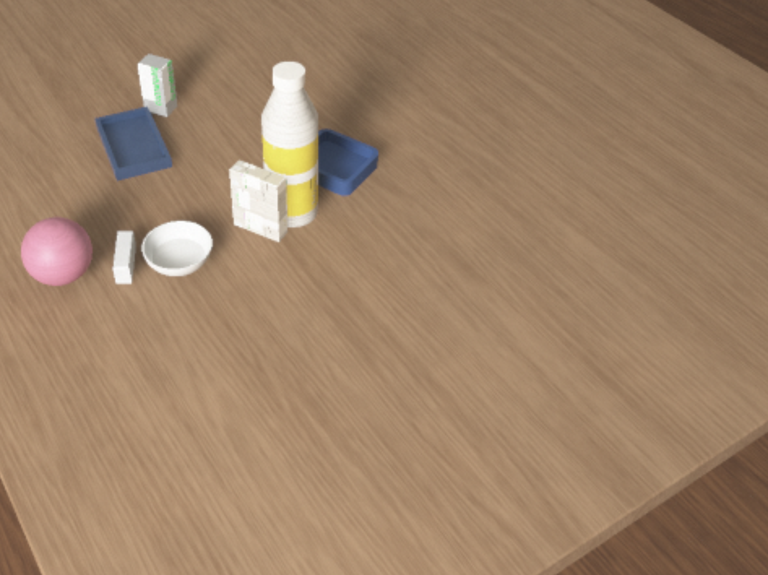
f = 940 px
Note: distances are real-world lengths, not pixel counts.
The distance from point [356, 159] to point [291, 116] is 7 in.
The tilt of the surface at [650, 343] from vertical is 90°.
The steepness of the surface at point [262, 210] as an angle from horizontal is 90°.
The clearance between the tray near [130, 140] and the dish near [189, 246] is 4 in.
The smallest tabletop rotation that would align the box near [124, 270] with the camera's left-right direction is 83°.
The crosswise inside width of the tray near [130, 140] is 2 in.
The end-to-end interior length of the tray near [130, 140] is 4 in.
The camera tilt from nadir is 43°.
